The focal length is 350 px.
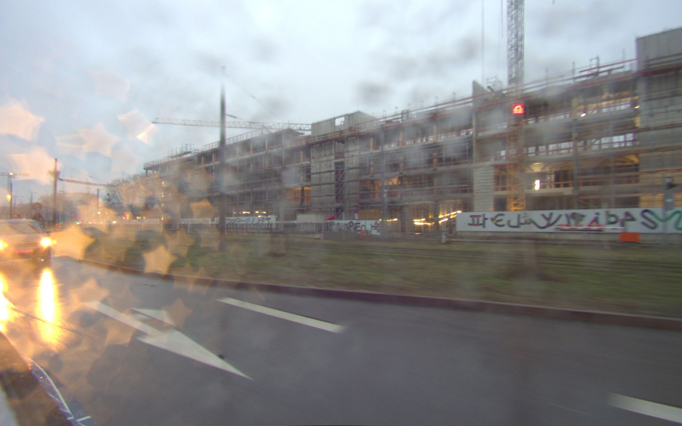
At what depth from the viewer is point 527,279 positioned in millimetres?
8640

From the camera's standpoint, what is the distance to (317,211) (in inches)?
2508

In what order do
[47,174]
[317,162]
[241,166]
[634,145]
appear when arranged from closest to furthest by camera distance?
[634,145], [47,174], [317,162], [241,166]

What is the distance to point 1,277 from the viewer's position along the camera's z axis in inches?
495

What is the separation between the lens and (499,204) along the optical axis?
4786 centimetres

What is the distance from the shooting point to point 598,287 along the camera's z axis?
778cm

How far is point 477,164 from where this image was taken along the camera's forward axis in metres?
45.1

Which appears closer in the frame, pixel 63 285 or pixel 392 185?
pixel 63 285

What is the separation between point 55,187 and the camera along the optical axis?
149ft

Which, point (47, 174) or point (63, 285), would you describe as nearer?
point (63, 285)

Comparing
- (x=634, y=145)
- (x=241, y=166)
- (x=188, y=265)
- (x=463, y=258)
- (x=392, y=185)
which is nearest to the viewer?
(x=188, y=265)

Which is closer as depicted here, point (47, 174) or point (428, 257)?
point (428, 257)

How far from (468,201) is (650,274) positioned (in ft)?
119

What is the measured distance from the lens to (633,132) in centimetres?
3385

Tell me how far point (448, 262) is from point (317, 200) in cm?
5062

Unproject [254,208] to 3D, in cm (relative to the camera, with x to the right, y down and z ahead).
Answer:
(-1758, -69, 7650)

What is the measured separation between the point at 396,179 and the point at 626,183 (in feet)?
88.3

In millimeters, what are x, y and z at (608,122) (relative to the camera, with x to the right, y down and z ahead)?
(28462, -9035, 36988)

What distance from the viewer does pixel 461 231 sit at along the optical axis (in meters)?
39.1

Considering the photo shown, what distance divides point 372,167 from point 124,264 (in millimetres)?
44831

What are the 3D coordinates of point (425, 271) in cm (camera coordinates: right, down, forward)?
(278, 181, 1101)

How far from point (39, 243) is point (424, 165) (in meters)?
52.8

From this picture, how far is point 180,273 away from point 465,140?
42636mm
